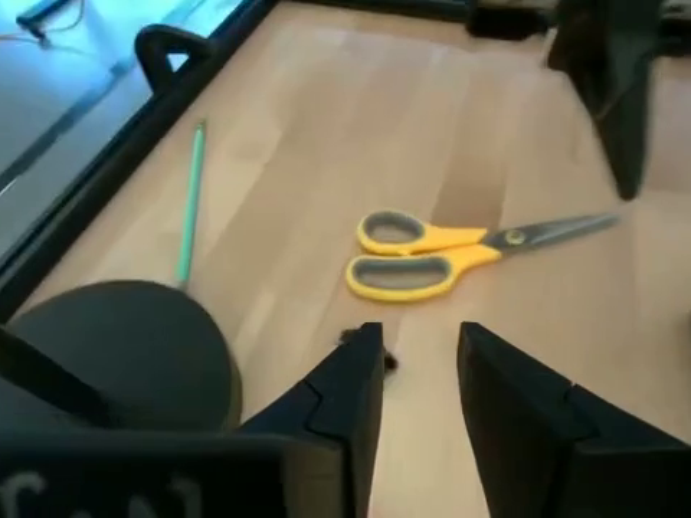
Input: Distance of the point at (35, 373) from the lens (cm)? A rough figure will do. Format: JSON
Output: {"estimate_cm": 21}
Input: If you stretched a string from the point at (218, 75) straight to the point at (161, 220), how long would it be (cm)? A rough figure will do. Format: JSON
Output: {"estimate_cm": 19}
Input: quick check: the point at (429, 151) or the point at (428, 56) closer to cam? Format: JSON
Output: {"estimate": "point at (429, 151)"}
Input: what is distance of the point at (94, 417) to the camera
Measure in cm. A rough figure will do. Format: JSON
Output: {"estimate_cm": 24}
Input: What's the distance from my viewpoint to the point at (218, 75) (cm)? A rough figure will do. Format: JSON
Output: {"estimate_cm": 46}
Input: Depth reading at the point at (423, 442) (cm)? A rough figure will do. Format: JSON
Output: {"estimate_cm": 25}
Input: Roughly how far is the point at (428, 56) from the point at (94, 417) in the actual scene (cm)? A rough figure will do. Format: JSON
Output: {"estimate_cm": 42}
